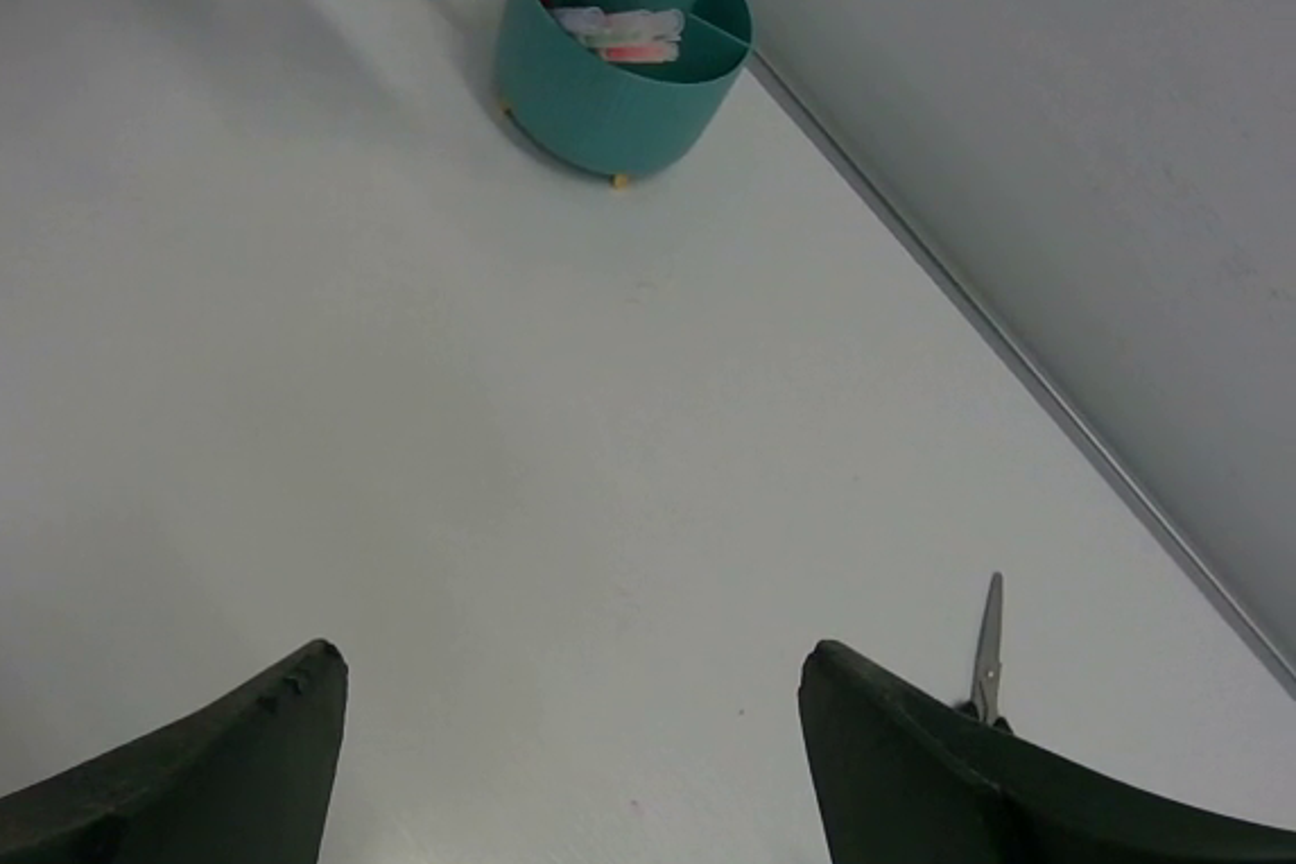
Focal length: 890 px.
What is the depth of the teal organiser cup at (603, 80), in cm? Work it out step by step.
Physical span: about 14.3 cm
Opposite edges: (496, 80), (733, 80)
Apparent span = 733 - 496 = 237 px
Distance from the camera = focal length * physical span / apparent span = 890 * 14.3 / 237 = 53.7 cm
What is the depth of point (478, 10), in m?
0.60
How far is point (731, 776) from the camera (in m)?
0.46
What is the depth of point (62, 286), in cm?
43.6
